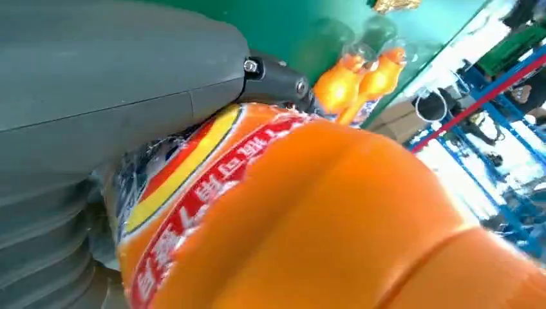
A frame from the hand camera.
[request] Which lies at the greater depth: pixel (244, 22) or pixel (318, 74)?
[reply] pixel (318, 74)
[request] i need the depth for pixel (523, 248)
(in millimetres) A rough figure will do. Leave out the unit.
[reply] 2310
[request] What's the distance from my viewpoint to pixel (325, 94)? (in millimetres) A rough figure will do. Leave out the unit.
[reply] 457
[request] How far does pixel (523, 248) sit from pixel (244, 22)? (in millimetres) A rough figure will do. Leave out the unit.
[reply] 3066
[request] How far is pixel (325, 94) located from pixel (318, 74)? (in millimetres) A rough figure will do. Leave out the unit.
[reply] 48
